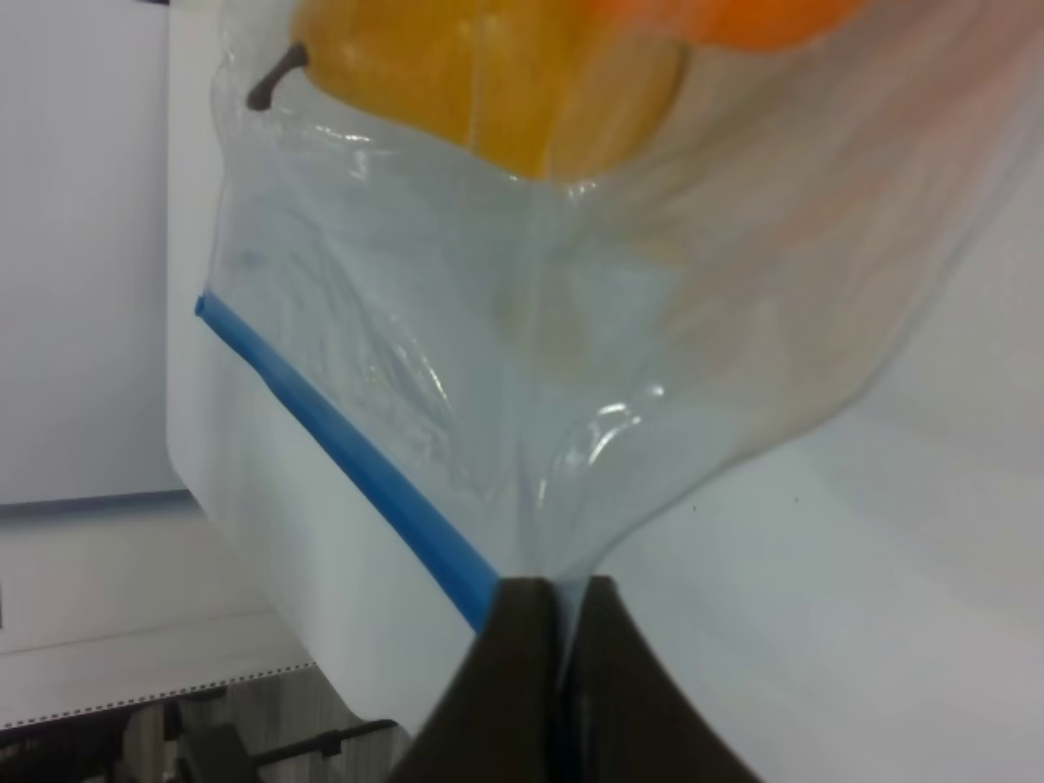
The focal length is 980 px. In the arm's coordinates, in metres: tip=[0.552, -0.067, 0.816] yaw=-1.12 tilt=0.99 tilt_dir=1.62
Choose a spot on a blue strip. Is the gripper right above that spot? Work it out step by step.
Blue strip: pixel (343, 464)
Going straight down, the gripper lands at: (1035, 537)
Gap right in the picture ≈ -0.324 m
Gap up in the picture ≈ -0.019 m (as if seen from straight overhead; perspective puts the point's pixel above the landing spot)
Picture right, in the arm's axes = (cos(yaw), sin(yaw)) = (cos(-1.12), sin(-1.12)) = (0.436, -0.900)
Picture up, in the arm's axes = (-sin(yaw), cos(yaw)) = (0.900, 0.436)
Move = gap right × picture right + gap up × picture up = -0.324 × (0.436, -0.900) + (-0.019) × (0.900, 0.436) = (-0.158, 0.283) m
Target = tip + move = (0.552, -0.067) + (-0.158, 0.283) = (0.394, 0.216) m
Length of the move = √((-0.158)² + 0.283²) = 0.324 m
Lined up (within 0.02 m)? 0.324 ≥ 0.02, so no
